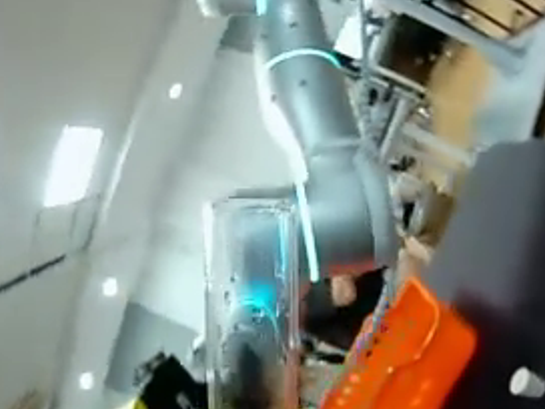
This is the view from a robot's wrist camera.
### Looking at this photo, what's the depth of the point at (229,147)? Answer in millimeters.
5341

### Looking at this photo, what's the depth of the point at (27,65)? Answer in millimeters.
2057

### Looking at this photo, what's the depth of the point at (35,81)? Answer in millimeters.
2200

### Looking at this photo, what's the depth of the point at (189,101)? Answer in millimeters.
5071

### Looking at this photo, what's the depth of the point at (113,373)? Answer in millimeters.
5688

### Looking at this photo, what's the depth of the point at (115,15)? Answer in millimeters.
2762

